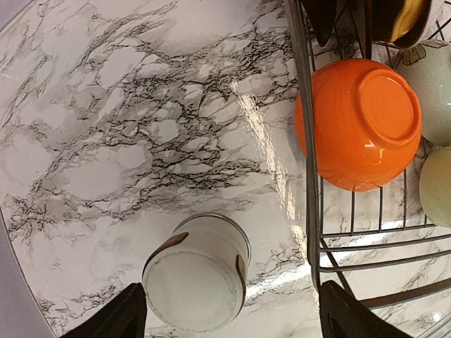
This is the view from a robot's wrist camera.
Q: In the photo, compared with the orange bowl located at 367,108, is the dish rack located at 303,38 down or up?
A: up
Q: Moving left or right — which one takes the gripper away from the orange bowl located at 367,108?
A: left
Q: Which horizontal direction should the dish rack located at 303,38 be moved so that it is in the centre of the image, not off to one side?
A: left
